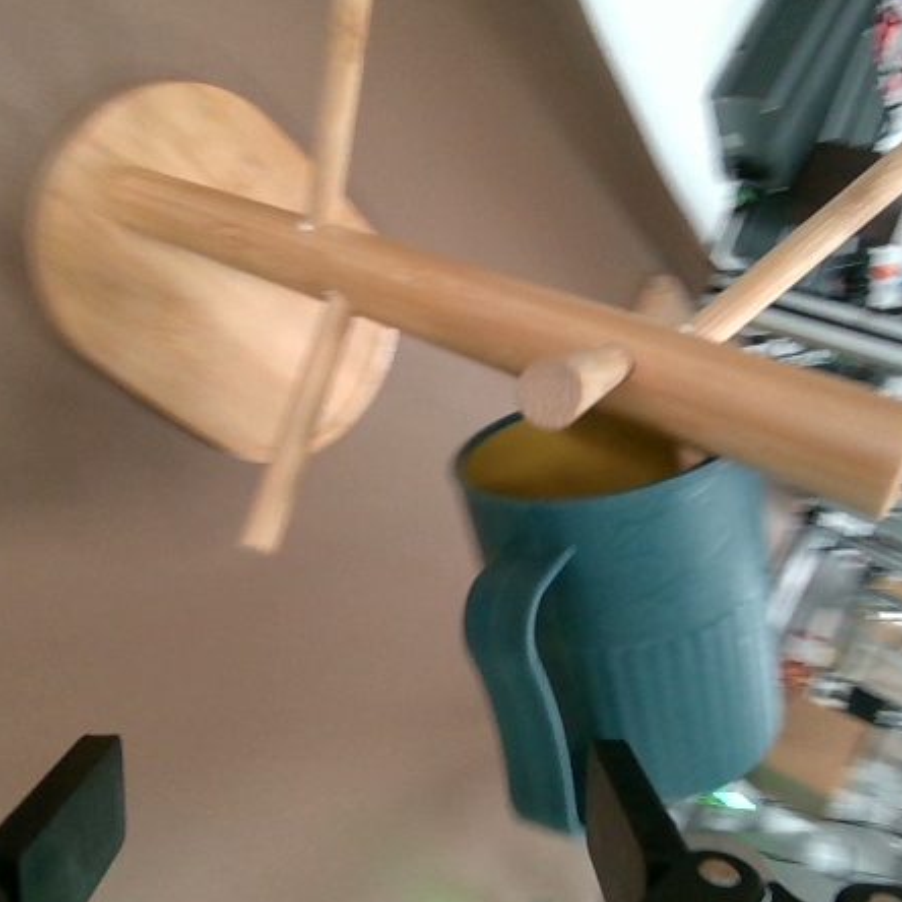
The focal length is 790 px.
To reach the cup, how far do I go left or right, up or down, forward or back?
59 mm right; 25 mm up; 22 mm forward

